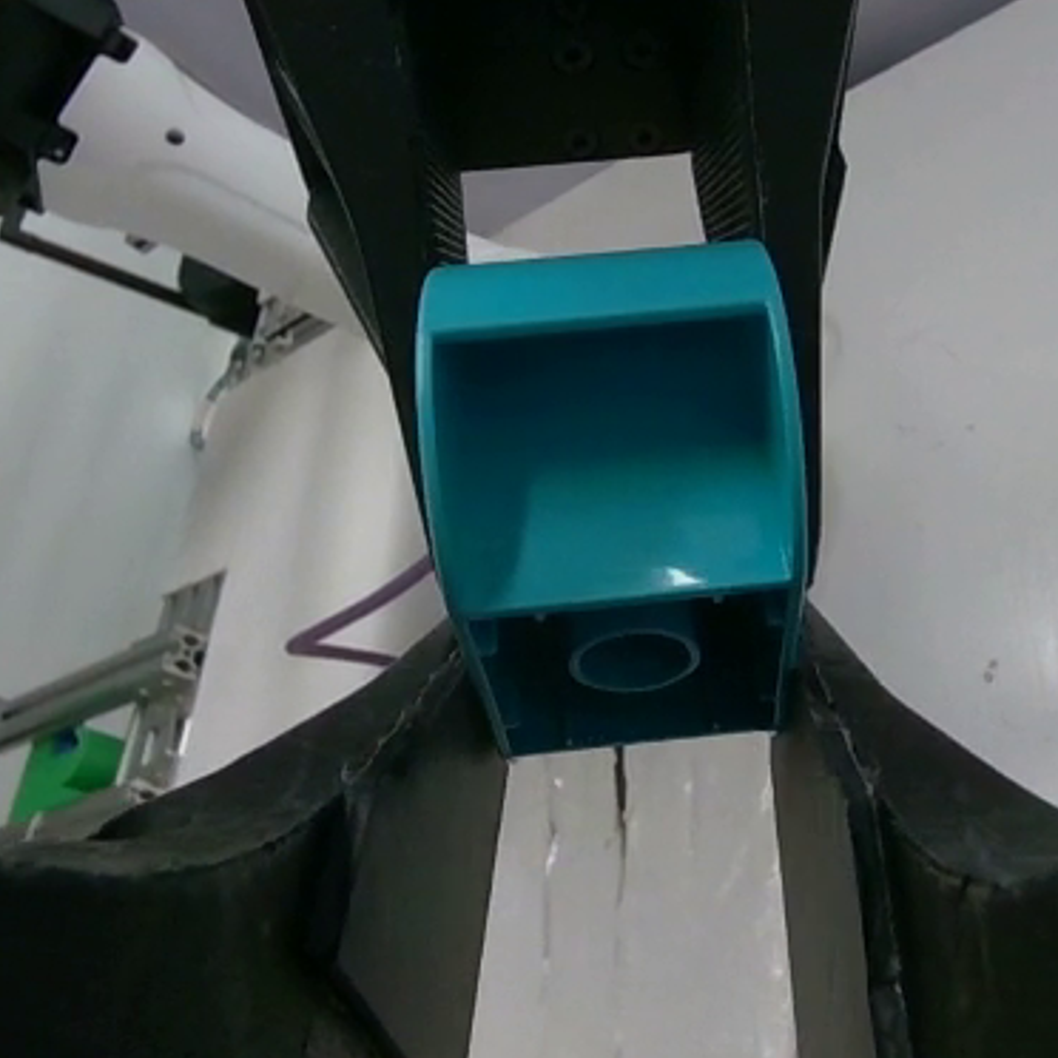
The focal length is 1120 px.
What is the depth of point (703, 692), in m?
0.132
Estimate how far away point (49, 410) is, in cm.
236.8
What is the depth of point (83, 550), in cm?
236.6
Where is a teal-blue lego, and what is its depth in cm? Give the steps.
Location: (610, 410)
Endpoints: (426, 517), (803, 480)
Span in pixels = sqrt((803 - 426)^2 + (517 - 480)^2) = 379 px
Physical span: about 3.4 cm
Depth = focal length * physical span / span in pixels = 1120 * 3.4 / 379 = 10.0 cm
